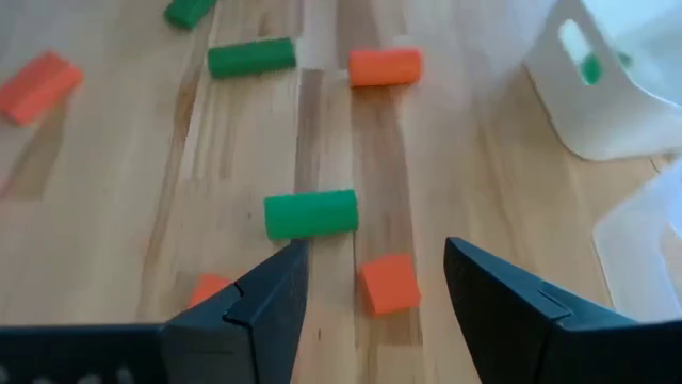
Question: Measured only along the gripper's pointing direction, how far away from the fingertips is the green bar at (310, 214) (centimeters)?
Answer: ~11.4 centimeters

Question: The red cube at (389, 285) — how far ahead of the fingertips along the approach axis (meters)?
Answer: ~0.081 meters

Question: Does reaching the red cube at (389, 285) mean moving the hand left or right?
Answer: right

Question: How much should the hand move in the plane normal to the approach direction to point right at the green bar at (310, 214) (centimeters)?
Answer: left by 3.5 centimeters; down by 3.8 centimeters

